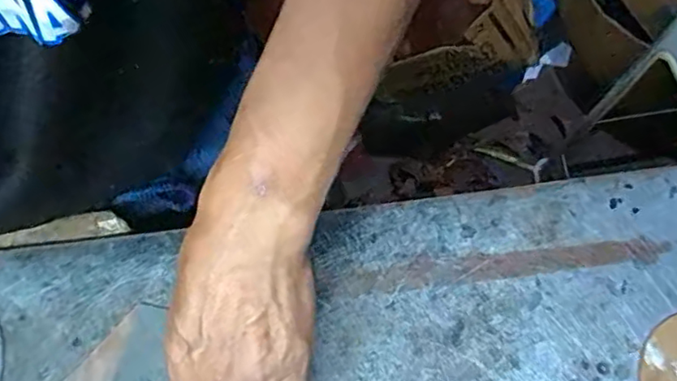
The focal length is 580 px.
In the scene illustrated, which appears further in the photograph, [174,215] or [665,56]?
[665,56]

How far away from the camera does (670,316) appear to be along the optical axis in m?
0.35

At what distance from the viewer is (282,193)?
26.8 cm

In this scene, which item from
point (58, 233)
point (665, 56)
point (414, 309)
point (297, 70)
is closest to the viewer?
point (297, 70)

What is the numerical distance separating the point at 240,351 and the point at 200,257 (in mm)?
51

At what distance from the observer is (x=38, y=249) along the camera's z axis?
1.307ft

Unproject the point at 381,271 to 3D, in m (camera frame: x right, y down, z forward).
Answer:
(0.029, 0.055, 0.381)

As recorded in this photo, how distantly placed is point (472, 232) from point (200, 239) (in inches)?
7.39

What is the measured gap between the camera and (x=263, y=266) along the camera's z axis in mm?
276

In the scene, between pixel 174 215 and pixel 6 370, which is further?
pixel 174 215

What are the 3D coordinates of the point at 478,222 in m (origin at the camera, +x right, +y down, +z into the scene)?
(0.095, 0.022, 0.385)

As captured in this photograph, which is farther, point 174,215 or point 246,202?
point 174,215

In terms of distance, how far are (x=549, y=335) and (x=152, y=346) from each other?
0.26 m

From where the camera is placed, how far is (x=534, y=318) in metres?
0.36

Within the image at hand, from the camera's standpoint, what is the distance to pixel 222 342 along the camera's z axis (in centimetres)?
28.4

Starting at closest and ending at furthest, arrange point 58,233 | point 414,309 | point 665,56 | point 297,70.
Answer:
point 297,70
point 414,309
point 58,233
point 665,56

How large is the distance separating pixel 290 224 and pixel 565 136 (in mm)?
1234

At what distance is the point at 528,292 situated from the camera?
367mm

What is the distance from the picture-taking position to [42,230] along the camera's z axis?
41.3 centimetres

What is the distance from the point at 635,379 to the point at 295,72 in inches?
10.84

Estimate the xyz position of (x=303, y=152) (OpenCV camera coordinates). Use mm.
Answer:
(-16, -17, 266)

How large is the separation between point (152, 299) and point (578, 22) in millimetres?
1255

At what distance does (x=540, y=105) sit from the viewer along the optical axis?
4.633ft
